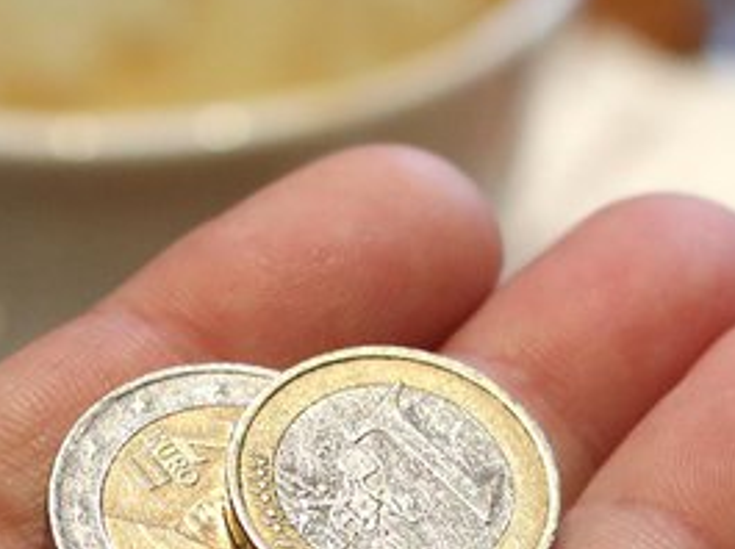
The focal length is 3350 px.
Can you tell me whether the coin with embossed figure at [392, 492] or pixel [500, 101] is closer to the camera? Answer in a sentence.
Between pixel [500, 101] and the coin with embossed figure at [392, 492], the nearer to the camera turns out to be the coin with embossed figure at [392, 492].
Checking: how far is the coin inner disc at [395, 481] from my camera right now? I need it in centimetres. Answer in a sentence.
The range from the camera to the coin inner disc at [395, 481] is 23.4 centimetres.
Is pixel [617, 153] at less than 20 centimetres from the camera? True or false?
false
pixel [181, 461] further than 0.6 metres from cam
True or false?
false
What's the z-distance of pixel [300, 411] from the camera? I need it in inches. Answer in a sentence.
Pixel [300, 411] appears at a camera distance of 9.2 inches.
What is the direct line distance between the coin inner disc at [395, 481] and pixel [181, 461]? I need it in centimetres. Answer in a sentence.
A straight line from the coin inner disc at [395, 481] to pixel [181, 461] would be 1.5 centimetres long.
